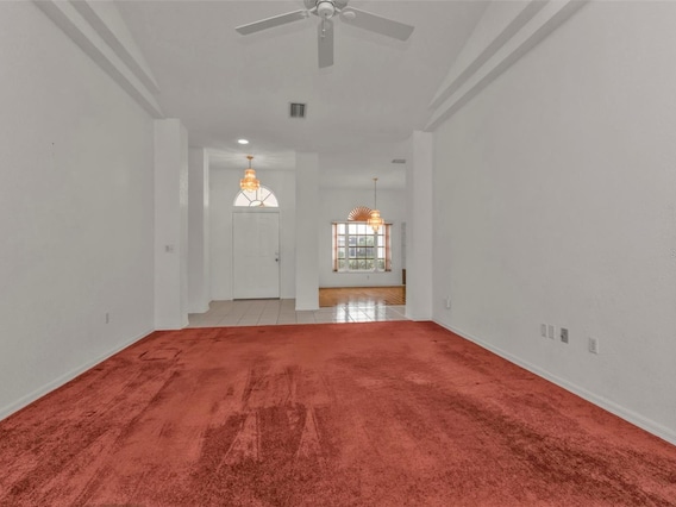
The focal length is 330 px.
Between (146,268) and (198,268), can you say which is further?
(198,268)

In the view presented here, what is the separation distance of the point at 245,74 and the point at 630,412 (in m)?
4.81

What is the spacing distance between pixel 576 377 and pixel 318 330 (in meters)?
2.98

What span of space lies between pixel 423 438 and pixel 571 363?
4.91ft

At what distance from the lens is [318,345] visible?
386 centimetres

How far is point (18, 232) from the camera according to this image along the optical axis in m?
2.25

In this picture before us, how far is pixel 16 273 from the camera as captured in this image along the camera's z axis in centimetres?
223

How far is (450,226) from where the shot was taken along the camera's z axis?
14.9 ft

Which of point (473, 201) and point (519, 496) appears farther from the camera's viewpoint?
point (473, 201)

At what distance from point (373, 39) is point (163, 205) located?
3.49 metres

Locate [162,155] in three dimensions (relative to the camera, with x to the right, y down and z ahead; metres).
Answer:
(-2.52, -1.41, 4.64)

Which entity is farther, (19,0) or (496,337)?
(496,337)

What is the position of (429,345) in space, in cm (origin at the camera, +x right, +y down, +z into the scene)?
(106, 107, 383)

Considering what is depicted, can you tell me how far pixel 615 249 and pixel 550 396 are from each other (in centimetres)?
115

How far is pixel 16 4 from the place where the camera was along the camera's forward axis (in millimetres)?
2222

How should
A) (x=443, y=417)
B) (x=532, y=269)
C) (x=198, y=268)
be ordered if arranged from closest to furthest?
(x=443, y=417)
(x=532, y=269)
(x=198, y=268)

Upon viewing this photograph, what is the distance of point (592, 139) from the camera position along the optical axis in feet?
7.90

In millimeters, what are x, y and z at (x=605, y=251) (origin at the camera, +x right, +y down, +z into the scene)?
(1856, -13, 2312)

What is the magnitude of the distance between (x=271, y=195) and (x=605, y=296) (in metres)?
6.77

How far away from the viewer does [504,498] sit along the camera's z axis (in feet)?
4.68

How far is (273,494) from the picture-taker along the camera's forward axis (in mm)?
1435

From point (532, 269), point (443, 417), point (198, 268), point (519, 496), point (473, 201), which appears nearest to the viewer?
point (519, 496)

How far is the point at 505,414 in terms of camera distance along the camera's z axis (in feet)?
7.13
